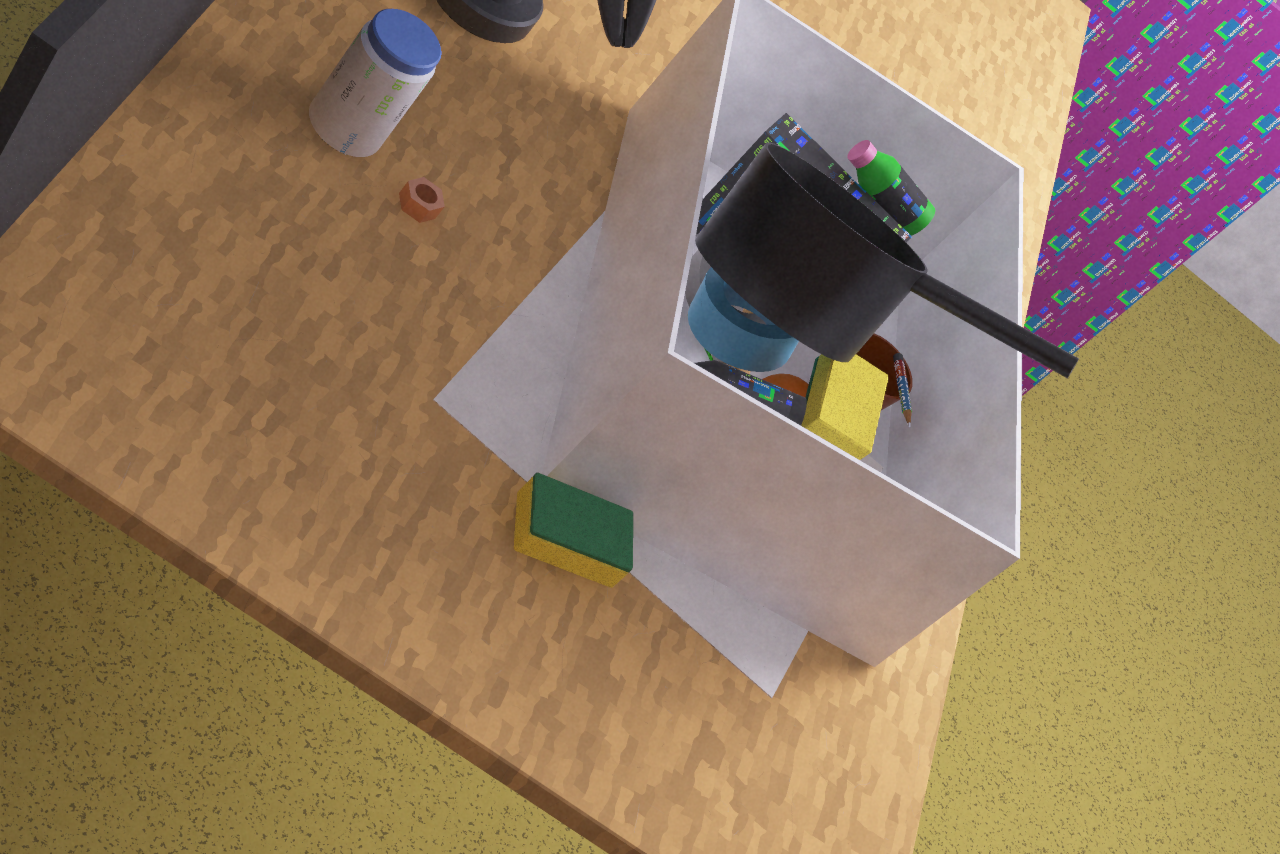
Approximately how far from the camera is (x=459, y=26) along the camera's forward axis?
2.25 m

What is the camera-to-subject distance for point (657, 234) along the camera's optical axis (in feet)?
6.52

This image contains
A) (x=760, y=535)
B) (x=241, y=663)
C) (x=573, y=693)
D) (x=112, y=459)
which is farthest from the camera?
(x=241, y=663)

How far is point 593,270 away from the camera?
2.13 m

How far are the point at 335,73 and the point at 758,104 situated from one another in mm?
538

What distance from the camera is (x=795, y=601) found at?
6.520ft

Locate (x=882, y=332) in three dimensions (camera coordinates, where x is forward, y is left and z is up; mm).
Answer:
(2372, -283, 110)

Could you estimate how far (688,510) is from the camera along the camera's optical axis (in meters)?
1.92

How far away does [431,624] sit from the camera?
5.748 feet

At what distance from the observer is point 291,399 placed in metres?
1.81

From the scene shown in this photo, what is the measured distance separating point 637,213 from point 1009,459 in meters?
0.45

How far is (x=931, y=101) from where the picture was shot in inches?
108.27

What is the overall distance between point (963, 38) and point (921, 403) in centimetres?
86.7

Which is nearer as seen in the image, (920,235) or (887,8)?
(920,235)

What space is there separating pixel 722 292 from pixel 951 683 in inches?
67.54

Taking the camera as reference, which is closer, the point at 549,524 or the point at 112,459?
the point at 112,459

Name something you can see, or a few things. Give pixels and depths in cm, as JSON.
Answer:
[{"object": "bottle", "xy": [891, 187], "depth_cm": 220.7}, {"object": "nut", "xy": [421, 199], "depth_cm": 205.3}]

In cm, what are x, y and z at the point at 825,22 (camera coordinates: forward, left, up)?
(270.8, -24.8, 54.0)
